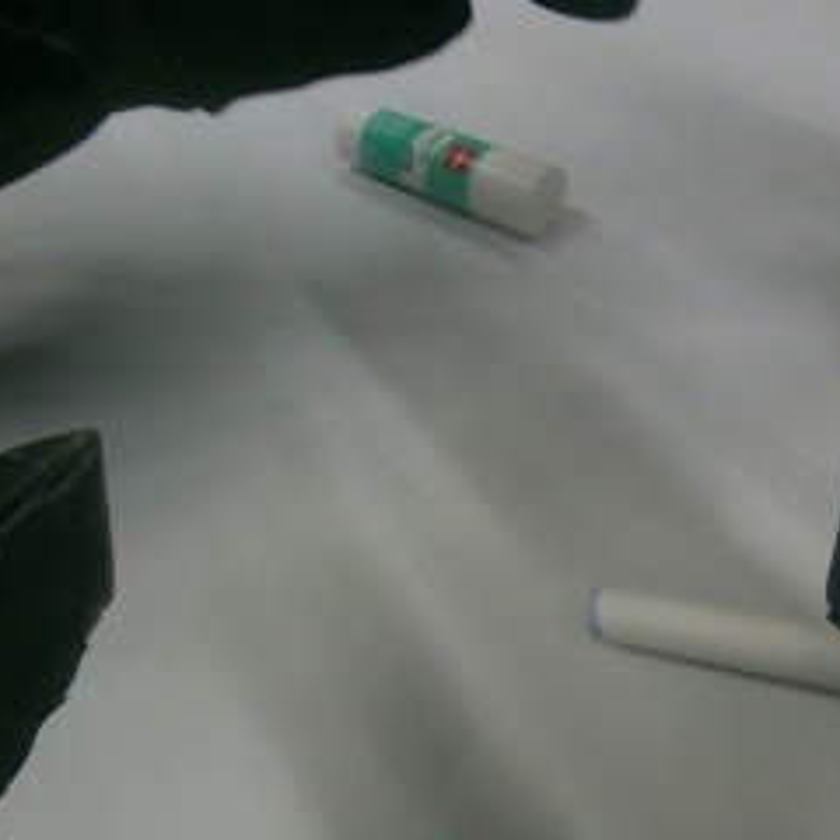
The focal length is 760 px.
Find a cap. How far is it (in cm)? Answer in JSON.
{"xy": [733, 638], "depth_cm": 16.3}
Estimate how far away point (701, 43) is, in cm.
34.6
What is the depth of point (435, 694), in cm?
17.6
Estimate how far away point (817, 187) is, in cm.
27.0
